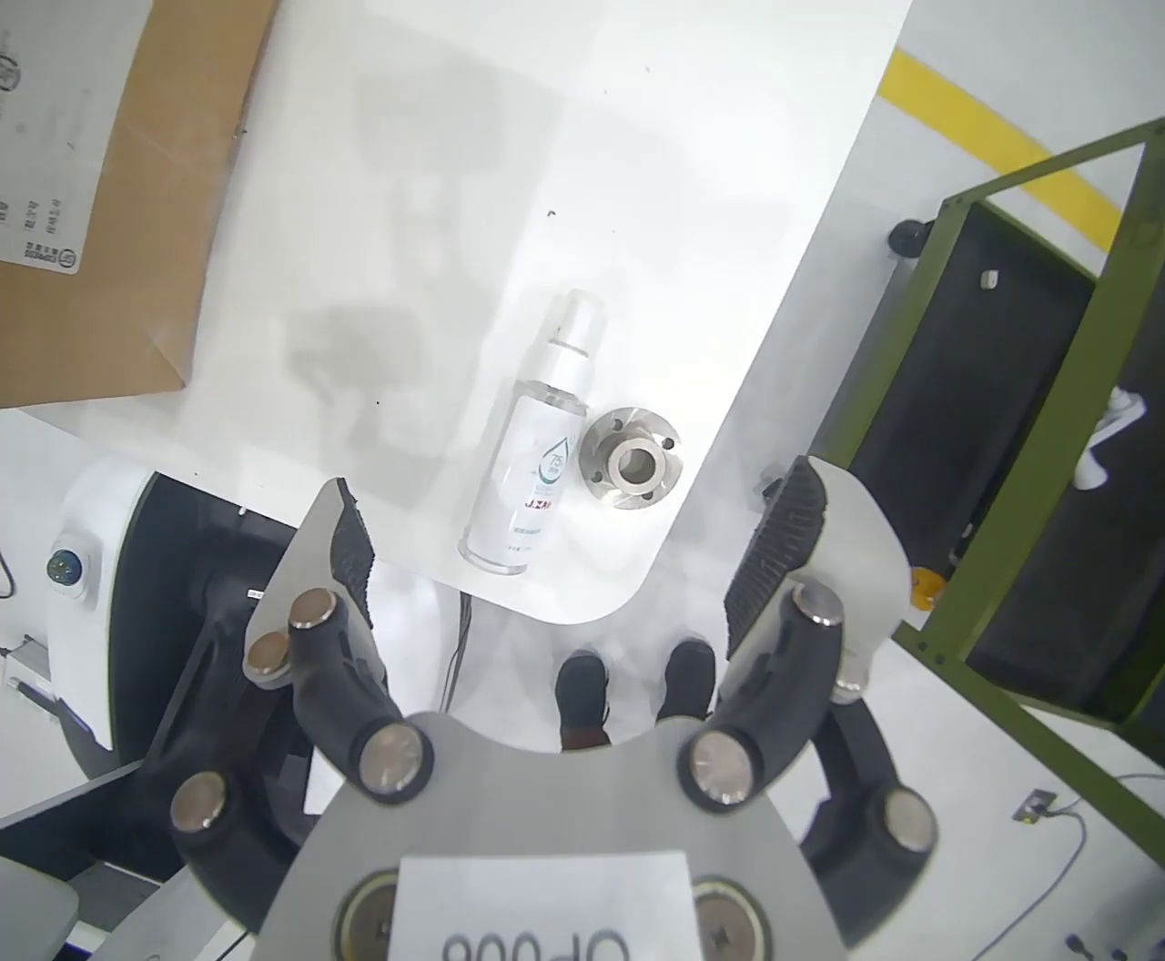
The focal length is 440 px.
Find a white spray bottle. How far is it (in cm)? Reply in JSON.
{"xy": [537, 441], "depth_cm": 21.2}
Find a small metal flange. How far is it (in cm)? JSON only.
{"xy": [633, 457], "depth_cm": 22.9}
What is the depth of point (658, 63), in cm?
20.4
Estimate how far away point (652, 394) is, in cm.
24.0
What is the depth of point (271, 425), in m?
0.243
